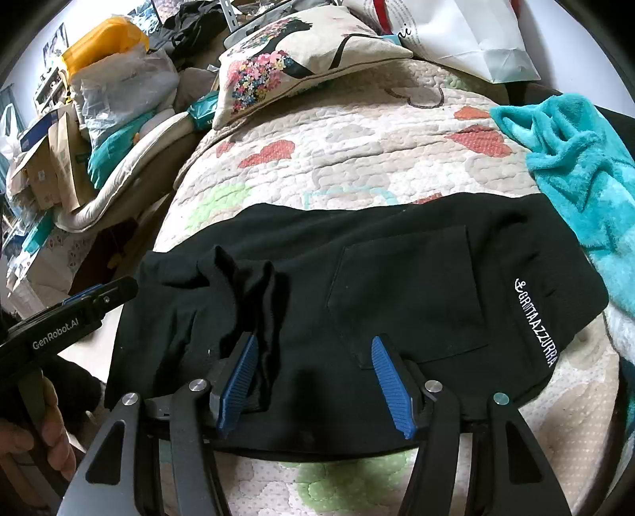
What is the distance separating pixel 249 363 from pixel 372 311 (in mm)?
81

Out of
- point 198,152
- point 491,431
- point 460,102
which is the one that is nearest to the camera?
point 491,431

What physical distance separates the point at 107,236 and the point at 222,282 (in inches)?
47.37

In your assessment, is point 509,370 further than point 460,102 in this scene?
No

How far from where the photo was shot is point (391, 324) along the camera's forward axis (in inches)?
5.42

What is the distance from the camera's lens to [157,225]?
1031 mm

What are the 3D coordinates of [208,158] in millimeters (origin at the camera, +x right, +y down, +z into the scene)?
(-204, -222, 403)

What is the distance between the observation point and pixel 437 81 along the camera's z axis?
1.155ft

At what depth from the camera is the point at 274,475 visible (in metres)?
0.111

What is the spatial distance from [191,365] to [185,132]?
21.11 inches

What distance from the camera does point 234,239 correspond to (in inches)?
8.36

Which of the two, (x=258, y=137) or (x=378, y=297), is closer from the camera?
(x=378, y=297)

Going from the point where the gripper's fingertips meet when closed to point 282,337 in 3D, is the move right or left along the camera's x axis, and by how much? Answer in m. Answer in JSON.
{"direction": "left", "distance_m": 0.021}

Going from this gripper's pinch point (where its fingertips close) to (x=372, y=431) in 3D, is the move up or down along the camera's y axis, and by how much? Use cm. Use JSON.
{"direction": "down", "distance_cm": 5.0}

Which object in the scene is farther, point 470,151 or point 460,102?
point 460,102

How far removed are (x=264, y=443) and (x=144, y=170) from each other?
1.904 ft

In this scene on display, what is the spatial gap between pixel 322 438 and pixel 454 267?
0.125 metres

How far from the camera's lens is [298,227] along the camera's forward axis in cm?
19.7

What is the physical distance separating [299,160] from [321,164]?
0.037 metres

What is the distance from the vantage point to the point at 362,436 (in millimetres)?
110

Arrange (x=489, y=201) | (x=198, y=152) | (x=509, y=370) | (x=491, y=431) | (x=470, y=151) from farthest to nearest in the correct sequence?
1. (x=198, y=152)
2. (x=470, y=151)
3. (x=489, y=201)
4. (x=509, y=370)
5. (x=491, y=431)

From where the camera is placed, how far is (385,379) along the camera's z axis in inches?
3.57

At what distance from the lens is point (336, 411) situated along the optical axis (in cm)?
12.2

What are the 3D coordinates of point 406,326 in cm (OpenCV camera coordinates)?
(5.4, 3.1, 13.4)

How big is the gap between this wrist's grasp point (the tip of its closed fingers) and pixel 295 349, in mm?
25

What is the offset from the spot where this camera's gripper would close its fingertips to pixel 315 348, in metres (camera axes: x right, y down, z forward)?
(0.000, 0.010, 0.017)

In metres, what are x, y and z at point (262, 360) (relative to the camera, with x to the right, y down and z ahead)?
(-0.032, 0.054, 0.143)
